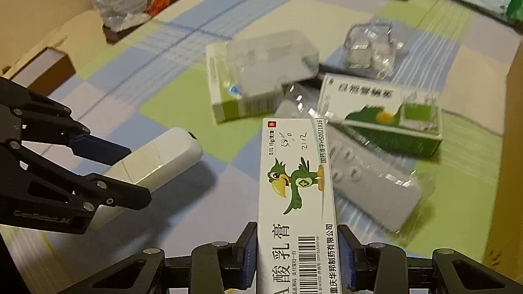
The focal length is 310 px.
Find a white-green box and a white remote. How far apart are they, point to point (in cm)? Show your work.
White-green box: pixel (402, 120), depth ~ 25.8 cm
White remote: pixel (376, 187), depth ~ 22.6 cm
Gap across the image ~ 6.3 cm
Depth gap = 25.8 - 22.6 = 3.2 cm
Total distance = sqrt(gap across the image**2 + depth gap**2) = sqrt(6.3**2 + 3.2**2) = 7.1 cm
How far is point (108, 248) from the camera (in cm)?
21.4
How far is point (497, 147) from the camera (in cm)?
27.7
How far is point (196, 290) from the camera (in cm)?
6.8
